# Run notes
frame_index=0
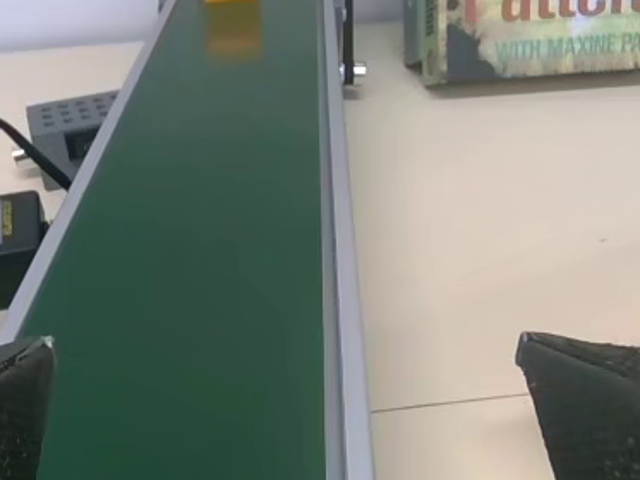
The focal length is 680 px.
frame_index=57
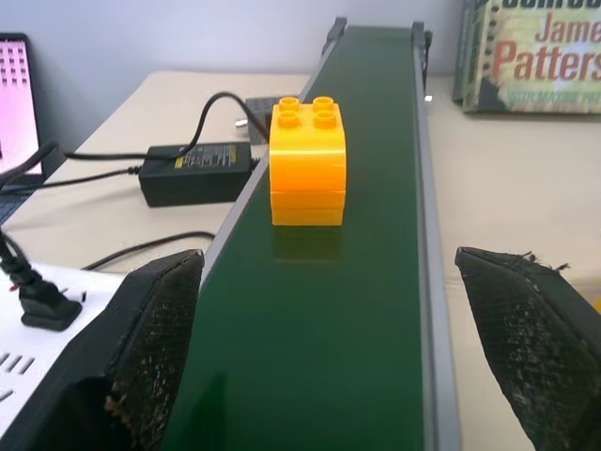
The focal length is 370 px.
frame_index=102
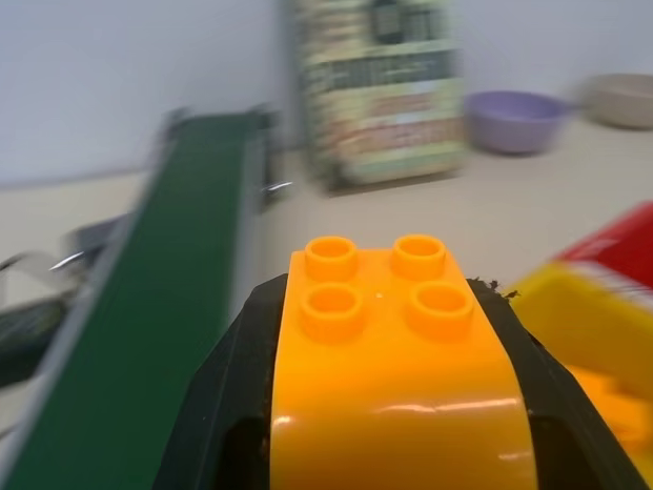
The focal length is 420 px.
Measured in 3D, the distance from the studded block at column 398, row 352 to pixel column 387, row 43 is 445 millimetres.
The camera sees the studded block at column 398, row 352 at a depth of 62 millimetres.
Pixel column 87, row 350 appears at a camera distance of 201 millimetres.
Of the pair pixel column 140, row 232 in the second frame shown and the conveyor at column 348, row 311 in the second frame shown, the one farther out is pixel column 140, row 232 in the second frame shown.
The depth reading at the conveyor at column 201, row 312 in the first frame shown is 173 millimetres.
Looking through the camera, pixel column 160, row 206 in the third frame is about 317 millimetres away.
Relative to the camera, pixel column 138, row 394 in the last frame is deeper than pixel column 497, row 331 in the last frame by 112 millimetres.
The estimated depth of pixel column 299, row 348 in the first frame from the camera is 163 millimetres.
